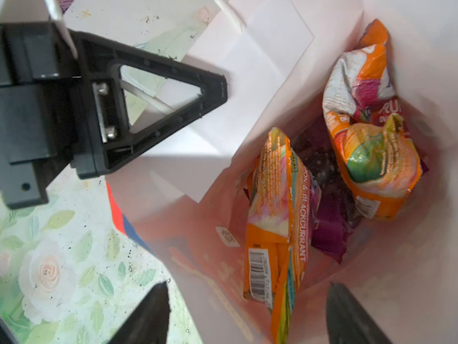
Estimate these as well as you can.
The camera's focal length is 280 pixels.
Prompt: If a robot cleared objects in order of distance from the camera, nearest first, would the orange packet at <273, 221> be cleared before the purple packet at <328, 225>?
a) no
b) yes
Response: b

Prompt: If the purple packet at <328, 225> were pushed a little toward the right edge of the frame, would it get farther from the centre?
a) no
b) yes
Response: b

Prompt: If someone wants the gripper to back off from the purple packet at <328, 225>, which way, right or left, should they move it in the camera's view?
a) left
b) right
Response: a

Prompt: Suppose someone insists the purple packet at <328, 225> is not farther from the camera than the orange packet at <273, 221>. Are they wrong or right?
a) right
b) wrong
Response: b

